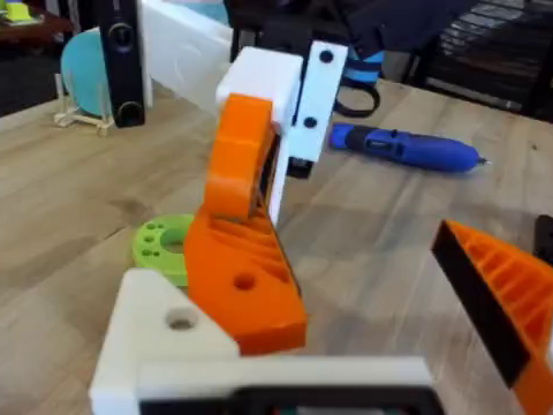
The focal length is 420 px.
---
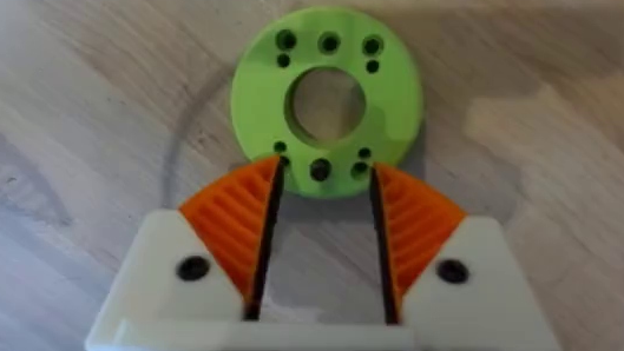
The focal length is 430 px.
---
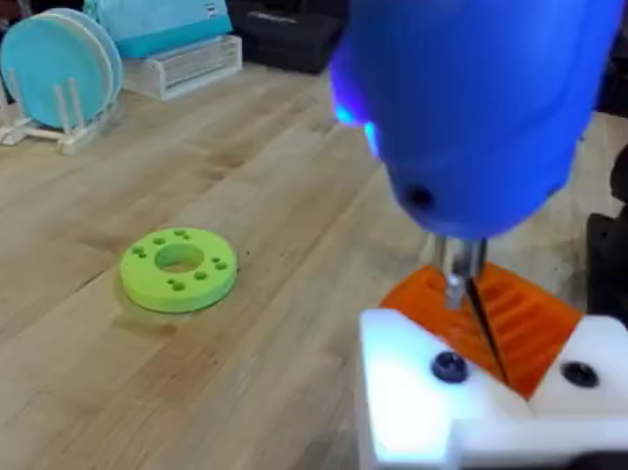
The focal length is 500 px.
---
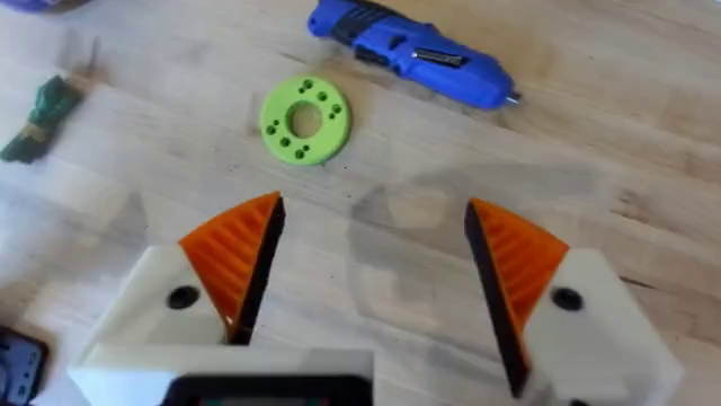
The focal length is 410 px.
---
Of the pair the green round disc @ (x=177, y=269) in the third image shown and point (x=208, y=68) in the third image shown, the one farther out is point (x=208, y=68) in the third image shown.
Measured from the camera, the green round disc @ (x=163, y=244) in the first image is 39.7 centimeters away.
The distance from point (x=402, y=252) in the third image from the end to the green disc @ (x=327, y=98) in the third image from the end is 9.2 centimeters.
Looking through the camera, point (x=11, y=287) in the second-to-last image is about 39.2 centimeters away.
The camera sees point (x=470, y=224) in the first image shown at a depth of 52.5 centimeters.
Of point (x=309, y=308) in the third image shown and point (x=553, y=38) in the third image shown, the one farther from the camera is point (x=309, y=308) in the third image shown.
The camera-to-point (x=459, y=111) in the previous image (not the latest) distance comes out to 7.4 centimeters.
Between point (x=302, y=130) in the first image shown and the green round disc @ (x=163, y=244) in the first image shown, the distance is 21.0 centimeters.
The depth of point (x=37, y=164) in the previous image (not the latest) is 54.0 centimeters.
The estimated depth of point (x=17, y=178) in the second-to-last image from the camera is 51.5 centimeters.
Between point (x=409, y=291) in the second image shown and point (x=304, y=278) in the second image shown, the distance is 11.5 centimeters.
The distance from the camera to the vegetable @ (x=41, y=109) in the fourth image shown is 43.0 centimeters.
